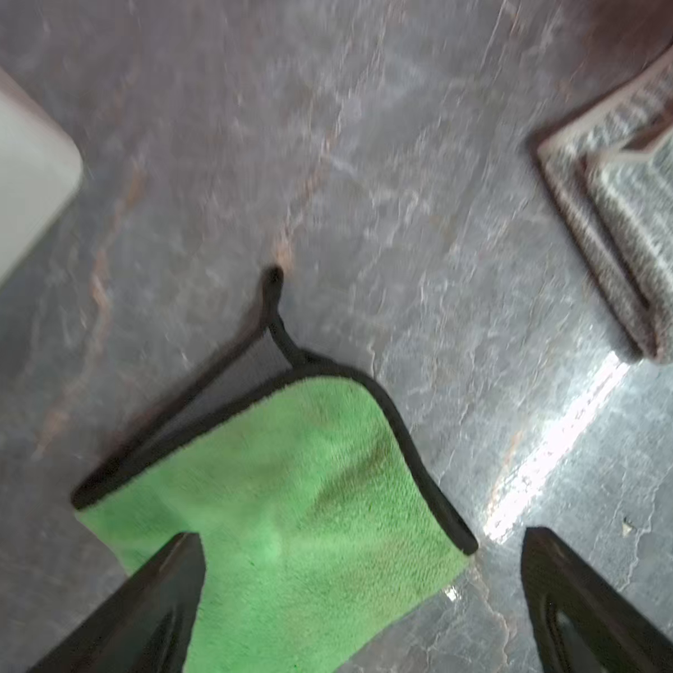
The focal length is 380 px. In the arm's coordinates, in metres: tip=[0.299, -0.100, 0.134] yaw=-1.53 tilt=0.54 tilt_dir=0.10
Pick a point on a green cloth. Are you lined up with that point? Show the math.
Green cloth: pixel (330, 550)
Spot straight below the gripper: (370, 454)
Offset right in the image ≈ -0.020 m
Offset up in the image ≈ -0.042 m
Image right, in the arm's axes = (cos(yaw), sin(yaw)) = (cos(-1.53), sin(-1.53)) = (0.041, -0.999)
Image up, in the arm's axes = (-sin(yaw), cos(yaw)) = (0.999, 0.041)
Move = offset right * image right + offset up * image up = -0.020 * (0.041, -0.999) + (-0.042) * (0.999, 0.041) = (-0.043, 0.018) m
Goal = tip + move = (0.299, -0.100) + (-0.043, 0.018) = (0.256, -0.082) m
Length of the move = sqrt((-0.043)^2 + 0.018^2) = 0.047 m
Lined up (within 0.02 m)? 0.047 >= 0.02, so no
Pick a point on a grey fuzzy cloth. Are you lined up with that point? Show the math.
Grey fuzzy cloth: pixel (663, 164)
Spot straight below the gripper: (370, 454)
Offset right in the image ≈ 0.167 m
Offset up in the image ≈ 0.146 m
Image right, in the arm's axes = (cos(yaw), sin(yaw)) = (cos(-1.53), sin(-1.53)) = (0.041, -0.999)
Image up, in the arm's axes = (-sin(yaw), cos(yaw)) = (0.999, 0.041)
Move = offset right * image right + offset up * image up = 0.167 * (0.041, -0.999) + 0.146 * (0.999, 0.041) = (0.153, -0.161) m
Goal = tip + move = (0.299, -0.100) + (0.153, -0.161) = (0.452, -0.261) m
Length of the move = sqrt(0.153^2 + (-0.161)^2) = 0.222 m
Lined up (within 0.02 m)? 0.222 >= 0.02, so no
